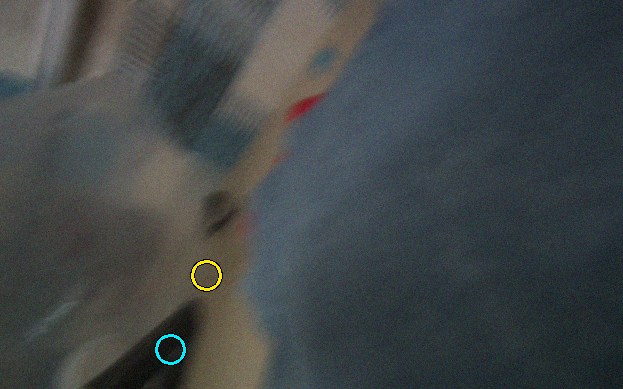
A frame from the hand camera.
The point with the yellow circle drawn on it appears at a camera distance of 20.8 inches.
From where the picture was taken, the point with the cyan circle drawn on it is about 2.9 inches away.
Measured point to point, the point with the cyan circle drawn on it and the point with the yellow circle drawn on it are 20.2 inches apart.
